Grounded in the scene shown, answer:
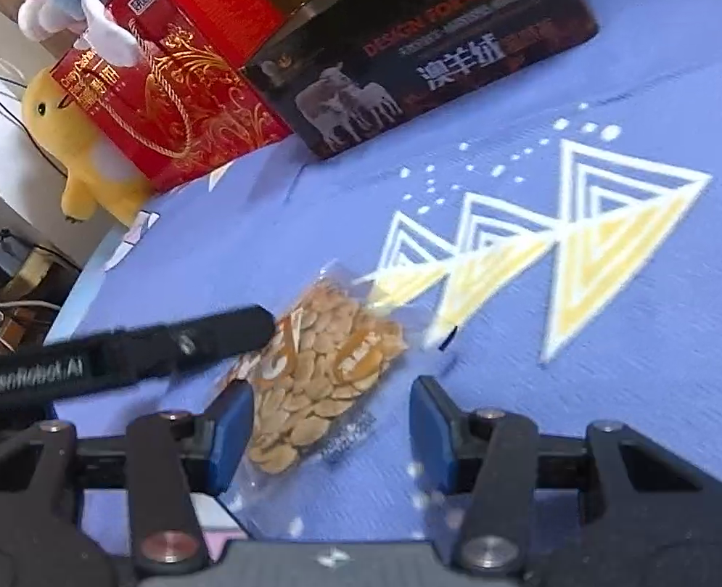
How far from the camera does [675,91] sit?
172 mm

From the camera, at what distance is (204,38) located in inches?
15.44

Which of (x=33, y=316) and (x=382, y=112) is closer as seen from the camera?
(x=382, y=112)

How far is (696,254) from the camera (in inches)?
5.24

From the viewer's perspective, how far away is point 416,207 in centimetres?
24.0

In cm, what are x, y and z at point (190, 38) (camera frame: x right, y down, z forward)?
(-13.9, -21.0, 39.5)

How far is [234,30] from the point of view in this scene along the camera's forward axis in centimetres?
41.3

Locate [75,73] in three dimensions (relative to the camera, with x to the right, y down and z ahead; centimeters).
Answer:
(-29.0, -22.2, 46.4)

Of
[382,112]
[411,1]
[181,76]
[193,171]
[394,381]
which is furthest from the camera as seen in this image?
[193,171]

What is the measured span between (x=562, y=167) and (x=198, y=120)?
0.373 m

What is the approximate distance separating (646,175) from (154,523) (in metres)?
0.173

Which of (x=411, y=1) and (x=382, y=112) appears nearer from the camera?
(x=411, y=1)

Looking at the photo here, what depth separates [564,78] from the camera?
9.09 inches

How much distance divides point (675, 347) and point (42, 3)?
0.591m

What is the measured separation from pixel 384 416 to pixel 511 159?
0.387ft

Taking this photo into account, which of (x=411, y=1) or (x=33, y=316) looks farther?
(x=33, y=316)

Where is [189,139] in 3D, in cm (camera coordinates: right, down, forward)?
(-15.7, -14.0, 46.5)

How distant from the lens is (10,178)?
695 millimetres

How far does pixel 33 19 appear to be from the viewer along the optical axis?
0.430 metres

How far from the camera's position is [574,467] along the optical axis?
0.294 ft

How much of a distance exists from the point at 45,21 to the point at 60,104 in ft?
0.368

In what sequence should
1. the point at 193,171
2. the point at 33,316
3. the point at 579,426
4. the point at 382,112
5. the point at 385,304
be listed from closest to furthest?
the point at 579,426
the point at 385,304
the point at 382,112
the point at 193,171
the point at 33,316

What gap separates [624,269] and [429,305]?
73 millimetres
